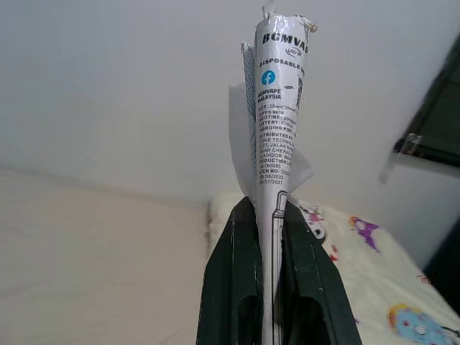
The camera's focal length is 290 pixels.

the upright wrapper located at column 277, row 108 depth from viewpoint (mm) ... 90
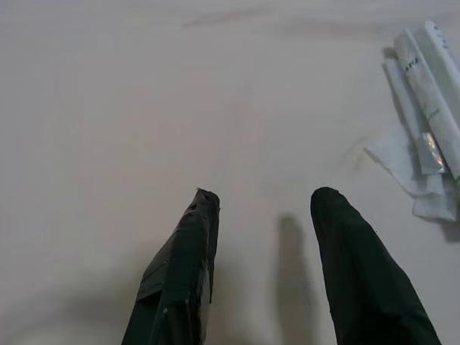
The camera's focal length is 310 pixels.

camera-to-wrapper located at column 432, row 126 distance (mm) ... 172
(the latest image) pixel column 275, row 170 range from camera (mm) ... 166
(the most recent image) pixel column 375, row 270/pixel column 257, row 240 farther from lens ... pixel column 257, row 240
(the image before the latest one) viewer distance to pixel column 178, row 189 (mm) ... 916
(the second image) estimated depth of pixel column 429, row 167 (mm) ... 161
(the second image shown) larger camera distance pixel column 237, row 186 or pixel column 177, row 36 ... pixel column 177, row 36
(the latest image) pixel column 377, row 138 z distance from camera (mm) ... 174
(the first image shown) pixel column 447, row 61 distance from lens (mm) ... 858
